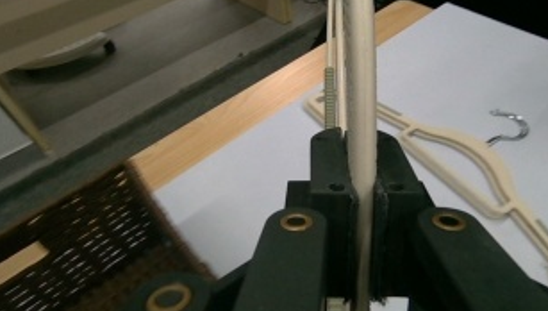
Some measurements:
larger camera distance the spot at pixel [118, 61] or the spot at pixel [422, 70] ... the spot at pixel [118, 61]
estimated depth of the spot at pixel [33, 49] ... 127.8 centimetres
the spot at pixel [181, 263] depth ... 40.3 centimetres
the spot at pixel [304, 13] depth estimate ... 187.2 centimetres
the spot at pixel [427, 102] ↔ the spot at pixel [118, 61] distance ... 161.4 centimetres
distance camera to the spot at pixel [27, 231] ... 33.0 centimetres
camera range to the spot at pixel [427, 102] ... 51.9 centimetres
